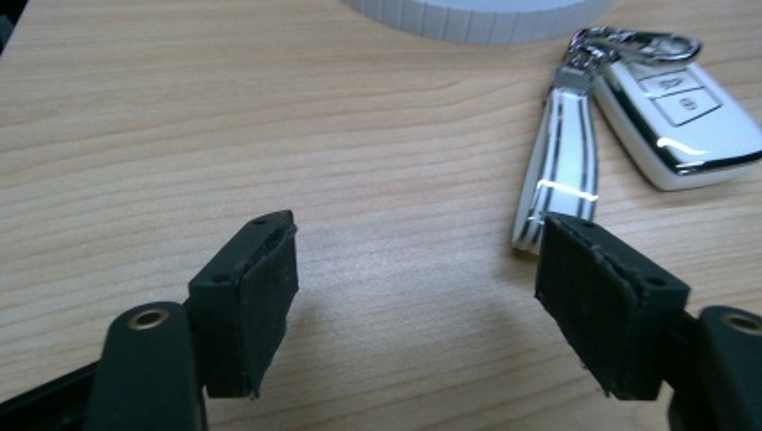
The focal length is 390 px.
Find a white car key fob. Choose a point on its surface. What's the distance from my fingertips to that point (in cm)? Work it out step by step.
Where the fingertips would meet: at (416, 238), depth ≈ 11.2 cm
White car key fob: at (689, 133), depth ≈ 13.0 cm
Forward = object depth - fingertip depth = 13.0 - 11.2 = 1.8 cm
Right of the fingertips ≈ 9.4 cm
Down from the fingertips ≈ -3.4 cm
Total distance = √(forward² + right² + down²) = √(1.8² + 9.4² + (-3.4)²) = 10.2 cm
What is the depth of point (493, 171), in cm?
13.9
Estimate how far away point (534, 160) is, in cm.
12.8
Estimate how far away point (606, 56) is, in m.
0.151
